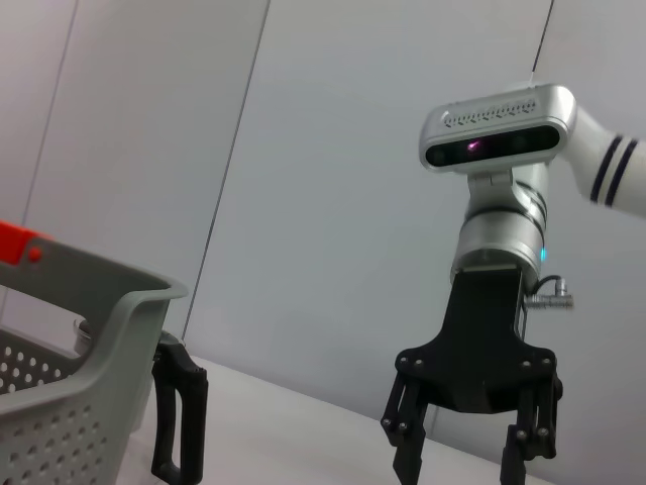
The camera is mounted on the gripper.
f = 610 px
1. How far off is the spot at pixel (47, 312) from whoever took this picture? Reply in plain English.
The range from the camera to the spot at pixel (47, 312) is 0.622 m.
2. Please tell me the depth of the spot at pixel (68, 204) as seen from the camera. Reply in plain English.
The picture puts the spot at pixel (68, 204) at a depth of 0.606 m.
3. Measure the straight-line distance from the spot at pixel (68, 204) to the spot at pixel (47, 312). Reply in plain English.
A straight line from the spot at pixel (68, 204) to the spot at pixel (47, 312) would be 0.112 m long.
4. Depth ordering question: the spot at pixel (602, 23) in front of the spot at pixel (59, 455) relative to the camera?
Nope
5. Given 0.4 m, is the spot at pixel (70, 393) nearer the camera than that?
Yep
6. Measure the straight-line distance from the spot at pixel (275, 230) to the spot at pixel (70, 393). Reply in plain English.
Going straight from the spot at pixel (275, 230) to the spot at pixel (70, 393) covers 0.663 m.
